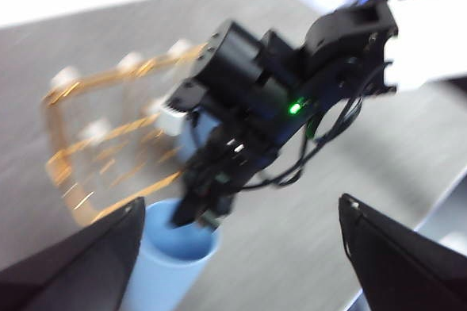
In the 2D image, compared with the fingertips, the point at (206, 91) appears higher.
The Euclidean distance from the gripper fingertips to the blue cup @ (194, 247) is 27.9 cm.
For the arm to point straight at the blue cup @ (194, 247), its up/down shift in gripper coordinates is 17.9 cm down.
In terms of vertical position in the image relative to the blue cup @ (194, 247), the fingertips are further up.
